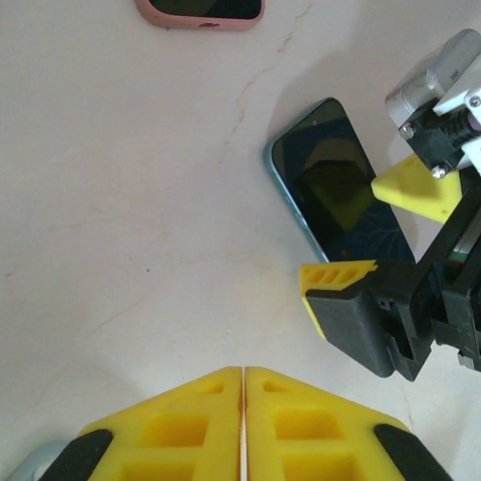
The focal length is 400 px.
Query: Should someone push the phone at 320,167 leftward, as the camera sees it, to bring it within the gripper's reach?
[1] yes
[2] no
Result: [1]
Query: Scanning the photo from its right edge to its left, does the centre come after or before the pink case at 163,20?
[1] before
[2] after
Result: [1]
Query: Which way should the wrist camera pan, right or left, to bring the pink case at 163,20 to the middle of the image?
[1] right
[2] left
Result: [2]
